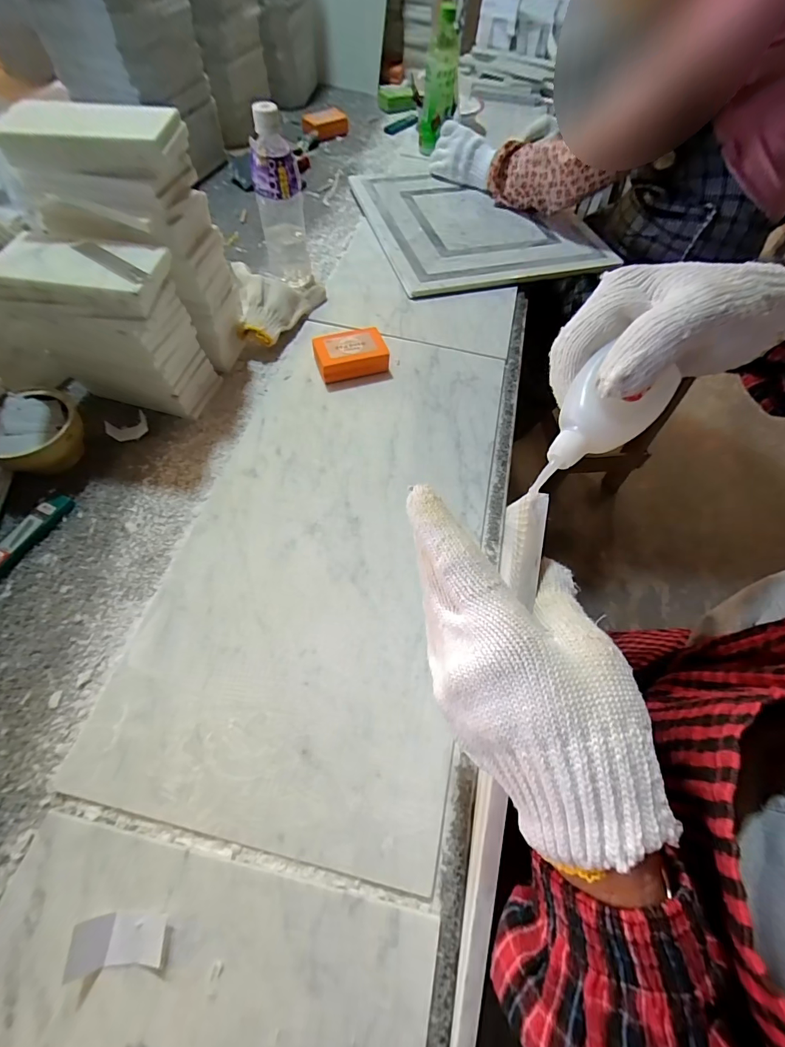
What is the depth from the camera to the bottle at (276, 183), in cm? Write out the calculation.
Opposite edges: (263, 101), (293, 286)
True size parallel to the image plane ≈ 27.0 cm
Size in the image = sqrt((293 - 263)^2 + (286 - 101)^2) = 187 px
Focal length ≈ 410 px
Distance from the camera = focal length * true size / size in the image = 410 * 27.0 / 187 = 59.2 cm
